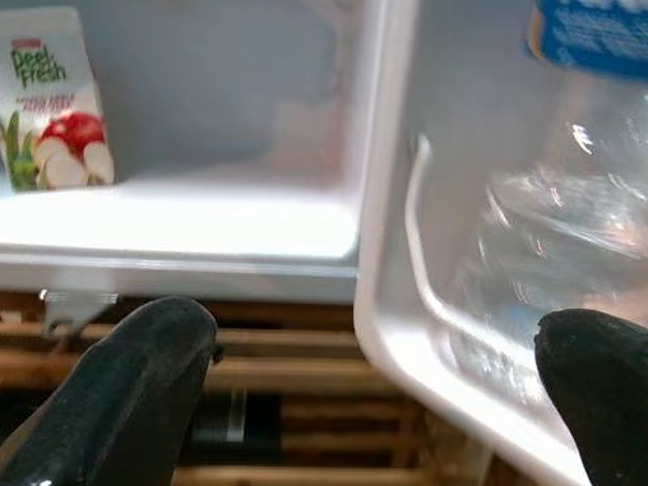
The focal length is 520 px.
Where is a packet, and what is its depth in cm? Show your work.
Location: (45, 101)
Opposite edges: (24, 10), (62, 188)
Size in pixels = √((62 - 24)² + (188 - 10)²) = 182 px
True size ≈ 12.3 cm
Distance from the camera = focal length × true size / size in pixels = 520 × 12.3 / 182 = 35.1 cm
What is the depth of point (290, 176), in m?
0.414
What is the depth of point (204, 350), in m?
0.097
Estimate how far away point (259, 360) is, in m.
0.288
